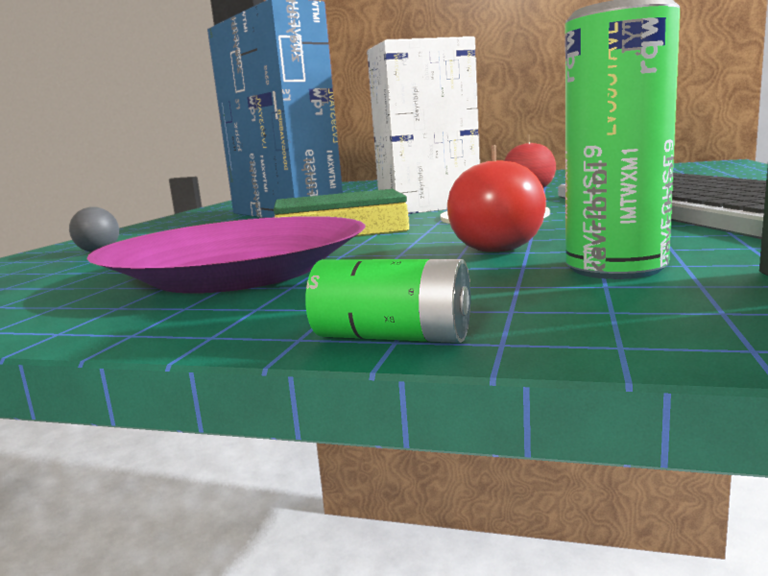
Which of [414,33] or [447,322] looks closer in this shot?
[447,322]

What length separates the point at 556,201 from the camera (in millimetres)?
622

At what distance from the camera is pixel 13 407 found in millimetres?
269

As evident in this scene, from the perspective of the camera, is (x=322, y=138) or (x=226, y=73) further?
(x=226, y=73)

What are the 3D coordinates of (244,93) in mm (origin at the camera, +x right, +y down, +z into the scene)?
(-151, -210, 651)

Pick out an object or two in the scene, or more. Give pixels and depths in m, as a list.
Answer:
- battery (390,299): 0.230 m
- sponge (355,205): 0.496 m

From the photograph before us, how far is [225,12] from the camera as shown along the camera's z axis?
161.2 centimetres

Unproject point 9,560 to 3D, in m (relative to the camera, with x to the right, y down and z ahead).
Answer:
(-0.776, 0.563, 1.246)

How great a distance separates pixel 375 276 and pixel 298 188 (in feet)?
1.306

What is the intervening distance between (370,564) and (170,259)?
0.916m

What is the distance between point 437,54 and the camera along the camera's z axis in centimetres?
58.6

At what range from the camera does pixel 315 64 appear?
0.603 meters

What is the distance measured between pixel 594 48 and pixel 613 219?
8.2cm

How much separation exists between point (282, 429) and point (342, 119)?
0.911 metres

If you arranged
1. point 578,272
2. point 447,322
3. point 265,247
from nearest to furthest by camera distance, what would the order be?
point 447,322 → point 578,272 → point 265,247

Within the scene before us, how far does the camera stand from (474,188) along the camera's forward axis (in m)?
0.373

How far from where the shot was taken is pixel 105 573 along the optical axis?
3.881 feet

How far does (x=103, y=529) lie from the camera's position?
4.339ft
